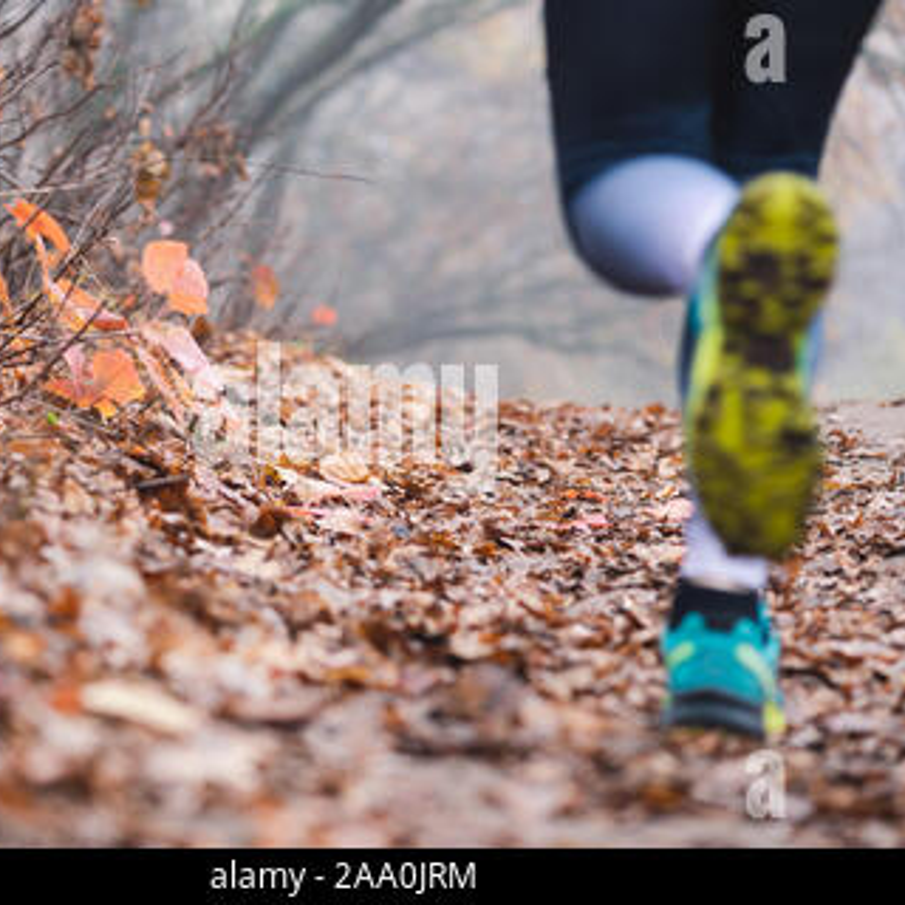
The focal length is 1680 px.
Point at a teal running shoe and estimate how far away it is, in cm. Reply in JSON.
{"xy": [722, 663], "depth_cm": 127.8}
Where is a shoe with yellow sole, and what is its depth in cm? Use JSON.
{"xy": [759, 366], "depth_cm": 116.8}
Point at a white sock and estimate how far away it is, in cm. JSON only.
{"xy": [719, 561], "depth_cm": 134.0}
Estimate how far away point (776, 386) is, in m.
1.164
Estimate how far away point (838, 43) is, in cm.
144.1
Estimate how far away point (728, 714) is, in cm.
125.7
